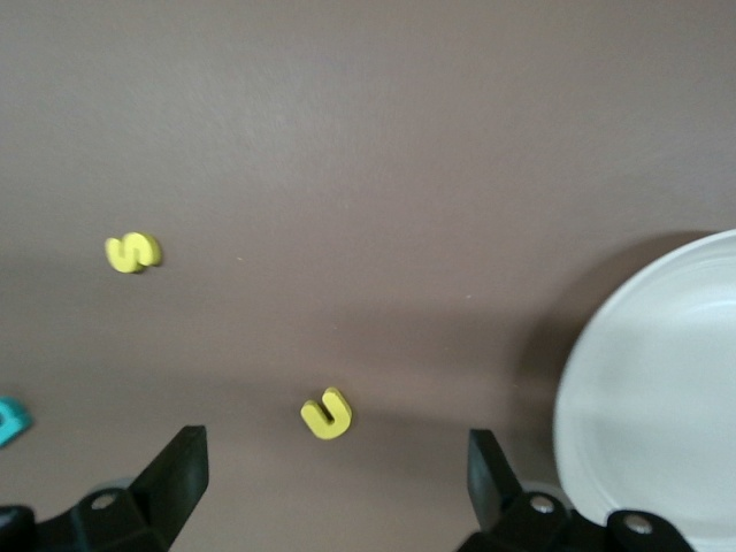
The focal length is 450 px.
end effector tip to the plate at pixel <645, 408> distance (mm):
177
